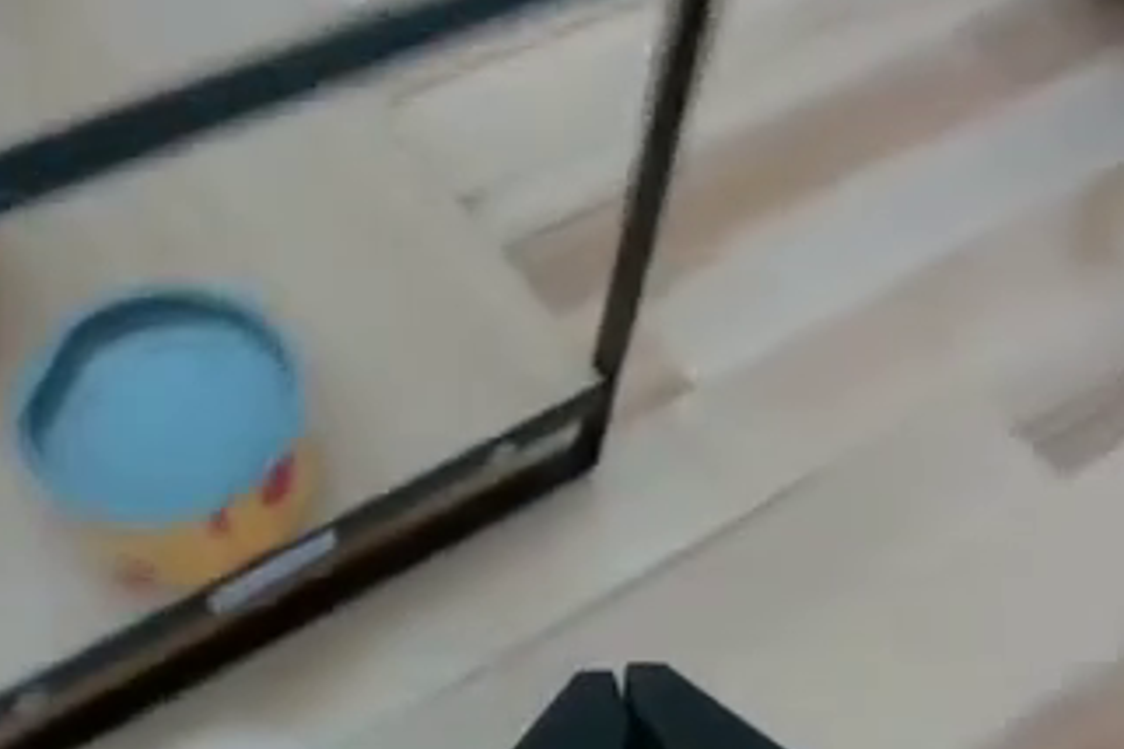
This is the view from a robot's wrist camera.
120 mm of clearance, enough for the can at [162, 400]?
Yes.
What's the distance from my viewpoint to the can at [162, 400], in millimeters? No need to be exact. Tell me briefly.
In camera coordinates, the can at [162, 400] has a depth of 265 mm.
